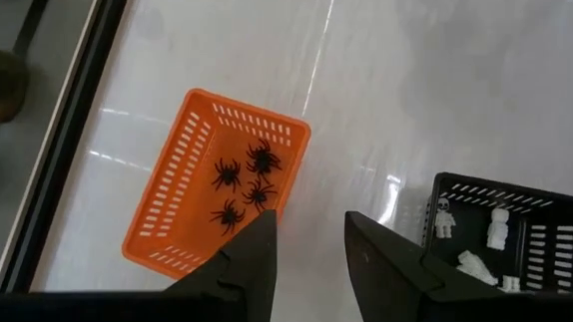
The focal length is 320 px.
In terms of distance to the camera, which is greater: the surface at column 156, row 35 or the surface at column 63, row 37?
A) the surface at column 63, row 37 B) the surface at column 156, row 35
A
Depth estimate for the surface at column 119, row 0, please.
A) 367 mm B) 574 mm
A
Let me check the distance from the surface at column 509, row 104 to the surface at column 305, row 200.
A) 48 mm B) 22 mm C) 101 mm D) 216 mm
D
How far away does the surface at column 305, row 200 sit from the point where this was shot?
A) 655 mm B) 145 mm C) 1391 mm D) 309 mm
D
Please tell me whether the surface at column 209, row 53 or the surface at column 255, row 304 is farther from the camera.
A) the surface at column 255, row 304 B) the surface at column 209, row 53
B
The surface at column 509, row 104 is how far from the camera?
A) 93 mm B) 311 mm C) 170 mm
B
how far is the surface at column 209, row 53 from the surface at column 63, row 37 in real life
A) 2632 mm B) 1407 mm
B
